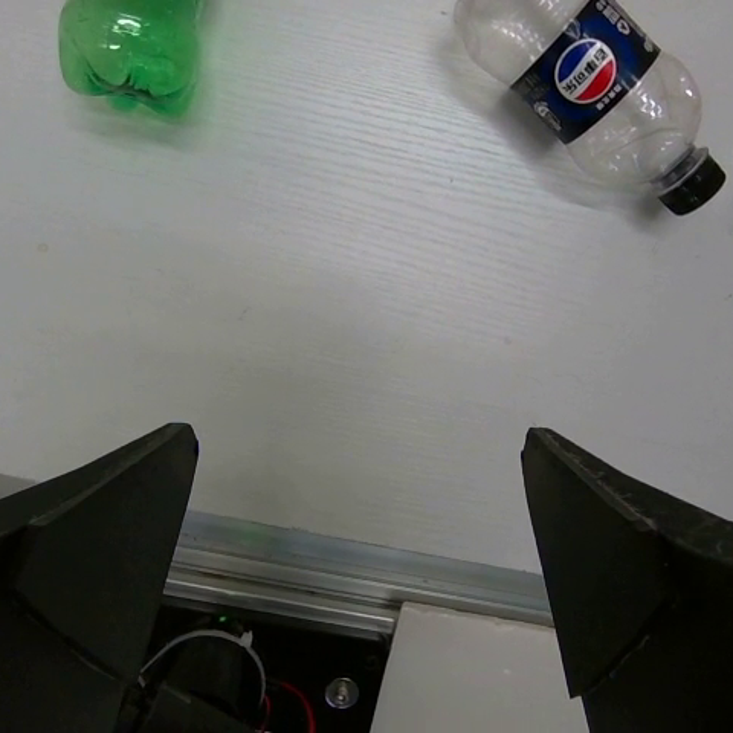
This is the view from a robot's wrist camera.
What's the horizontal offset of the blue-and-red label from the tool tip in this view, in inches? right by 4.1 inches
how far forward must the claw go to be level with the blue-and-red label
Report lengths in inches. 7.7 inches
